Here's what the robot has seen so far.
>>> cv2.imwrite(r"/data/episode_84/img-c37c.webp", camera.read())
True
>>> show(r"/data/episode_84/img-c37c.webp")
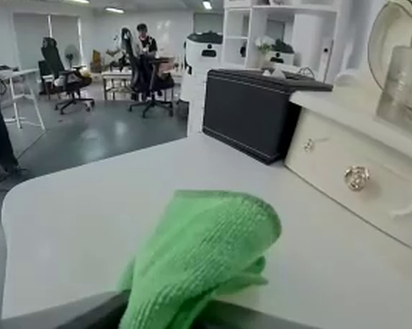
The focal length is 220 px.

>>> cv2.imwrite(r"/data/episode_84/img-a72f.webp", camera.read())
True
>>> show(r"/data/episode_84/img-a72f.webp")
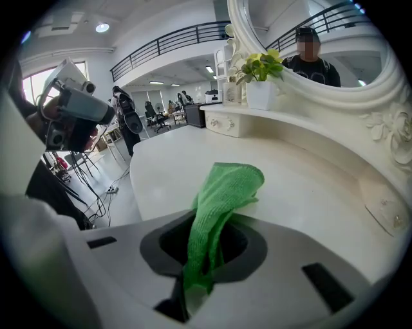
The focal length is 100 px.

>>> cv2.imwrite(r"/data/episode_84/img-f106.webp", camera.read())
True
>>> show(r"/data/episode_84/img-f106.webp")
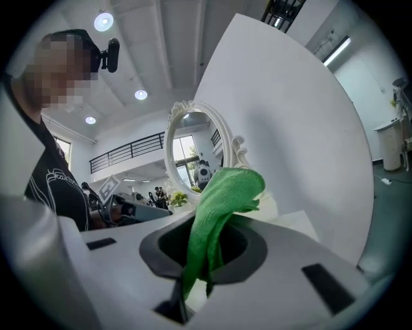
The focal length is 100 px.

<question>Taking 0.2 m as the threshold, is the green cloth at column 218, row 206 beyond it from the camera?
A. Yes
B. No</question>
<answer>B</answer>
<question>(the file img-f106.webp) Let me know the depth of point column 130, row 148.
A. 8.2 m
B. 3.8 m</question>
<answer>B</answer>
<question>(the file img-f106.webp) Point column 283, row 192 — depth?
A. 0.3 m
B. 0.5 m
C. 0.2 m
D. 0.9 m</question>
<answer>A</answer>
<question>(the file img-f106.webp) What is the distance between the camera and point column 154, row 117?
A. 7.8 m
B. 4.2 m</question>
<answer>B</answer>
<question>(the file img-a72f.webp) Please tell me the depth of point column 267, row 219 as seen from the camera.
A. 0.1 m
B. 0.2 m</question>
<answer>A</answer>
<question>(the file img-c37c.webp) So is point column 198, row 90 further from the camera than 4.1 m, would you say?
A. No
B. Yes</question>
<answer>A</answer>
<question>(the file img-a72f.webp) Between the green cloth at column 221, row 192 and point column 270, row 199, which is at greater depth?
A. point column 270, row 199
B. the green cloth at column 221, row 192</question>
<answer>A</answer>
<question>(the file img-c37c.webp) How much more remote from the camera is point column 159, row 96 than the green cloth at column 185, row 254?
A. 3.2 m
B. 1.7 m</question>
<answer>A</answer>
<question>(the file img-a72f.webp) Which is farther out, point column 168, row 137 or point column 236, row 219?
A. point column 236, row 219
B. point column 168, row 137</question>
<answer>B</answer>
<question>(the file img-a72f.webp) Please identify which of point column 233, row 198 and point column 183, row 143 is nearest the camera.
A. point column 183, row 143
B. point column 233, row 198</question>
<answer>B</answer>
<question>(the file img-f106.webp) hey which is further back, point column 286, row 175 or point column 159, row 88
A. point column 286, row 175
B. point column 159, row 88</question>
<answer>B</answer>
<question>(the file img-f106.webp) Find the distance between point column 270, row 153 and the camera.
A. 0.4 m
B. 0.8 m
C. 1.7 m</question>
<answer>A</answer>
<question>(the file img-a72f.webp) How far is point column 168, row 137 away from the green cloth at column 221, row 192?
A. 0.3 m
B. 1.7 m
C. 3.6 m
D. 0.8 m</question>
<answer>A</answer>
